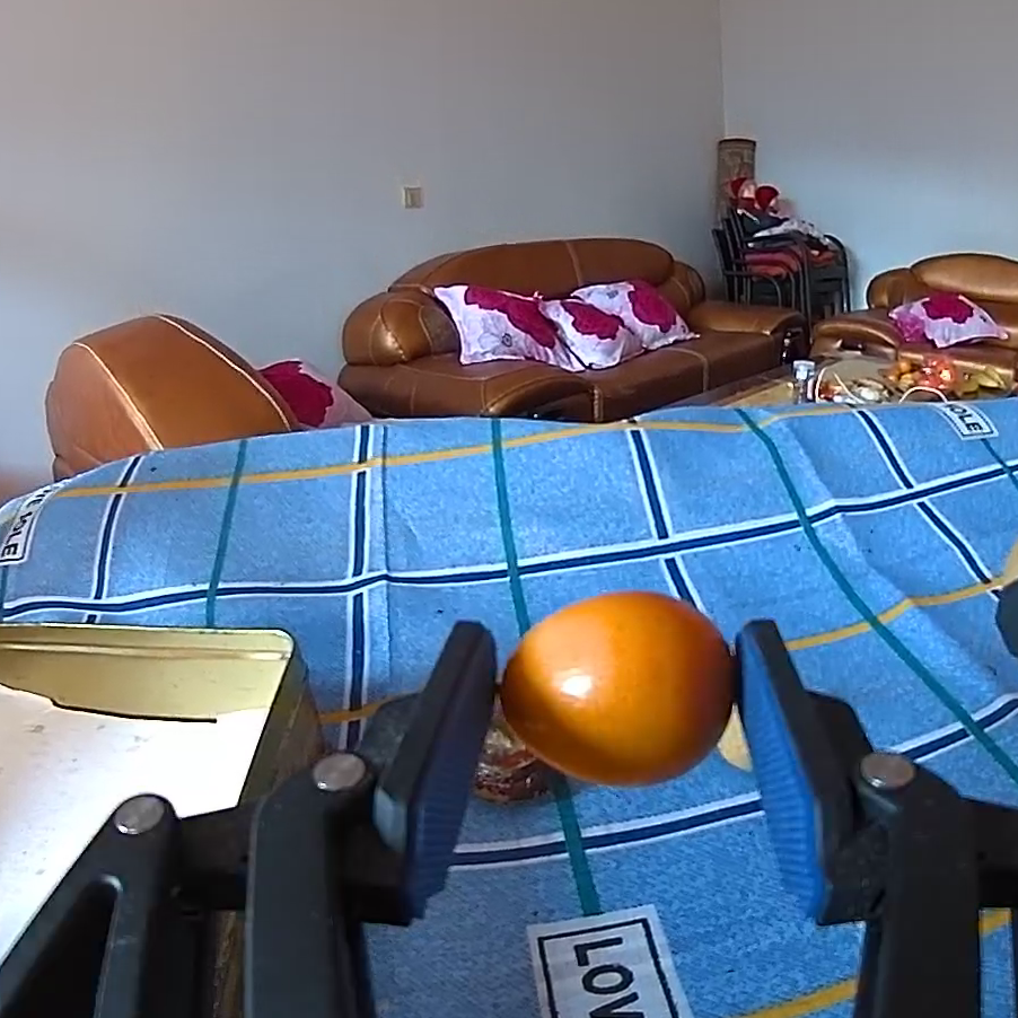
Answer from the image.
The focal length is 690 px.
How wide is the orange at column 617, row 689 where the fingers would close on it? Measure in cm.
Somewhere near 3.9 centimeters.
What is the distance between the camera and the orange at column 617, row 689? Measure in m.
The depth is 0.104 meters.
